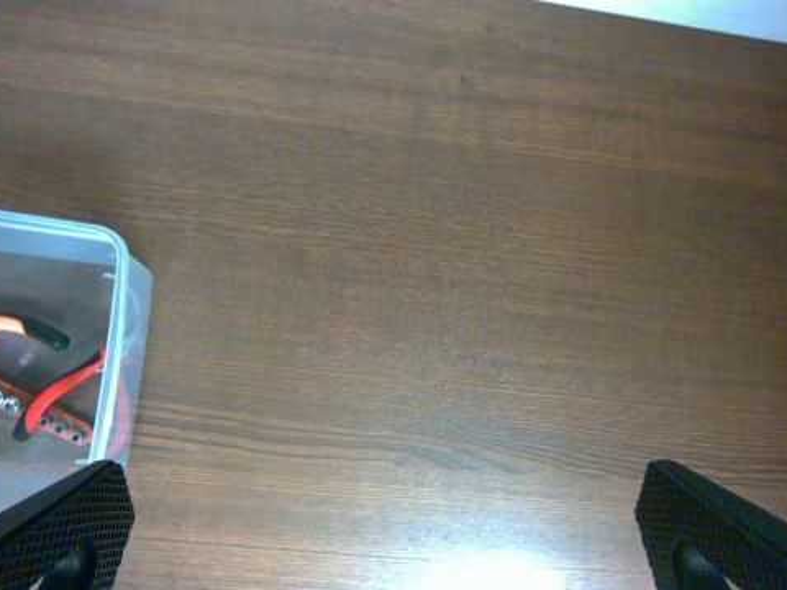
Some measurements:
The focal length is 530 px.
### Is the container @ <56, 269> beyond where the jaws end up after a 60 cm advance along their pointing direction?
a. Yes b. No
b

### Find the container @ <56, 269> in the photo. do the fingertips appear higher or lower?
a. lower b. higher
a

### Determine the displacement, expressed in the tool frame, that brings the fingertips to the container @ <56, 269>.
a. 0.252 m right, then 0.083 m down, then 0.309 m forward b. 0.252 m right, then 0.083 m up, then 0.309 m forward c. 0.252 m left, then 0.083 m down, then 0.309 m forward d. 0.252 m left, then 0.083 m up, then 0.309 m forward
c

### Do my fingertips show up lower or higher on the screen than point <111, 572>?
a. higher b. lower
a

